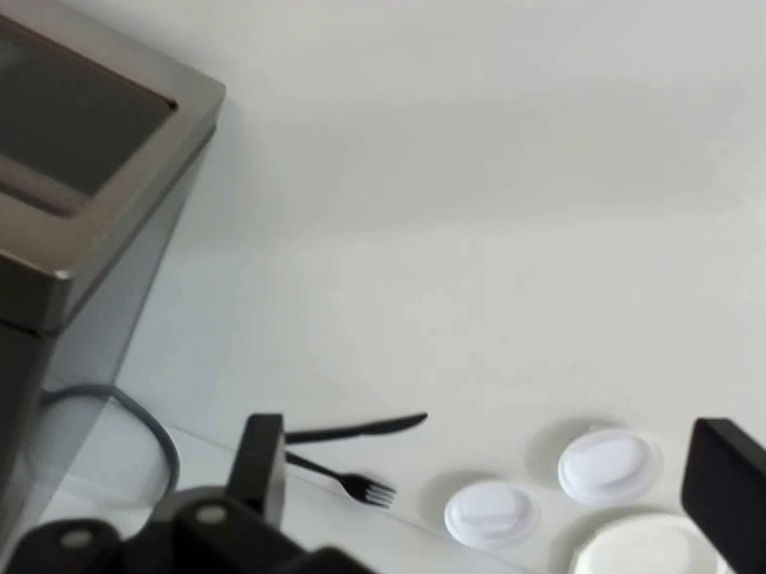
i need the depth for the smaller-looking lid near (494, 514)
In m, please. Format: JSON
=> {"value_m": 0.726}
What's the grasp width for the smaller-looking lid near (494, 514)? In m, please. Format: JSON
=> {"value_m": 0.090}
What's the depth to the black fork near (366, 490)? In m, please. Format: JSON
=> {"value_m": 0.718}
